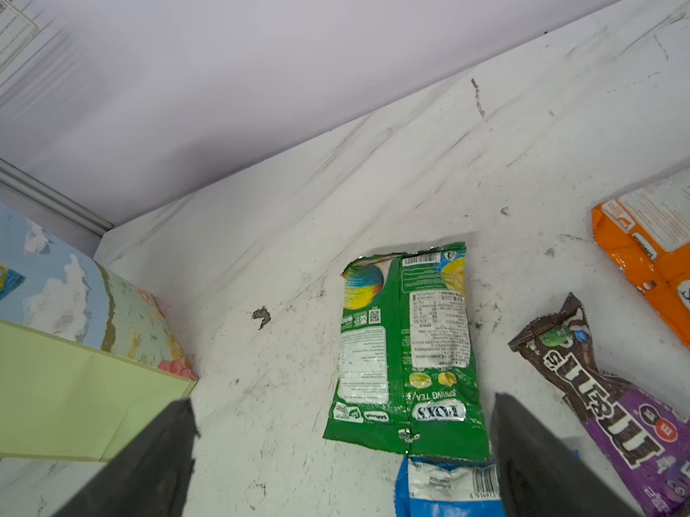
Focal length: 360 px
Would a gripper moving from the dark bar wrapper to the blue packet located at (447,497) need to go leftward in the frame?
Yes.
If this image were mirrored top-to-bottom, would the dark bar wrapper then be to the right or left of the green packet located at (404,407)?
Right.
